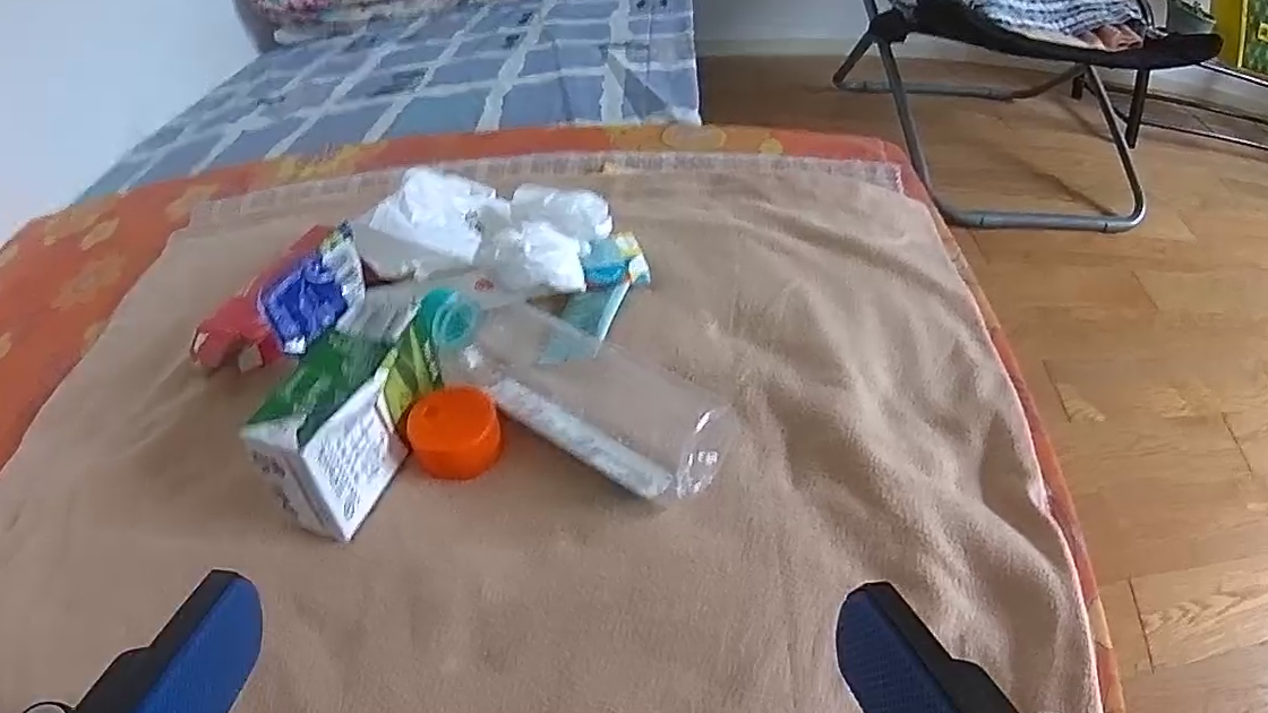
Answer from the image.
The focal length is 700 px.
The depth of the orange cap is 34.2 centimetres.
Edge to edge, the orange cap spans 4.5 centimetres.
